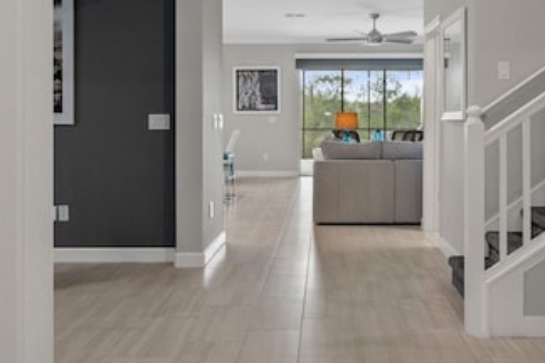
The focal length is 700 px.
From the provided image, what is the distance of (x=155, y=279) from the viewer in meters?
5.06

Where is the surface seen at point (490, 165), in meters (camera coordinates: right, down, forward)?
(1.46, -0.11, 4.60)

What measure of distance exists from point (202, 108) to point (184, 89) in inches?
7.9

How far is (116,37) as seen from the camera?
217 inches

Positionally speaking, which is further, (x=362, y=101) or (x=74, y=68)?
(x=362, y=101)

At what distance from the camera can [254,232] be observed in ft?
23.3

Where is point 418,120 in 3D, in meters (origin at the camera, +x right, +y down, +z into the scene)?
(2.88, -1.21, 13.59)

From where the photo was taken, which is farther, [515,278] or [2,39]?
[515,278]

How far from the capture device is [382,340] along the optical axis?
362 cm

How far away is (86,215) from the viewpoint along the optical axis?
18.6ft

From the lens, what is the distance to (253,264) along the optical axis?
5.54 metres

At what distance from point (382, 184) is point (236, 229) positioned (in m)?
1.62

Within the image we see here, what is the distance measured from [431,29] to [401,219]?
2.13 meters

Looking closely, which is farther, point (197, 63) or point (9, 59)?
point (197, 63)

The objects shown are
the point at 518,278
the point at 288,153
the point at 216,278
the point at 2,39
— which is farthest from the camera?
the point at 288,153

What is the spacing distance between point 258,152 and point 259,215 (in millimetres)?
5545

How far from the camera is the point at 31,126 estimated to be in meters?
2.02

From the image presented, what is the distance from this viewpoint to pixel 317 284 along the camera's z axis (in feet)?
15.9

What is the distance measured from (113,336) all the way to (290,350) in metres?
0.95

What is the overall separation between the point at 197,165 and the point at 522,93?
2449 mm

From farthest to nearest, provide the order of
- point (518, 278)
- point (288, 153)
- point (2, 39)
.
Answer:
point (288, 153) → point (518, 278) → point (2, 39)

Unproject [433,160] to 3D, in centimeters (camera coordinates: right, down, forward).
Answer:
(154, -20, 659)

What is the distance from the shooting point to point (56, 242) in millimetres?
5659
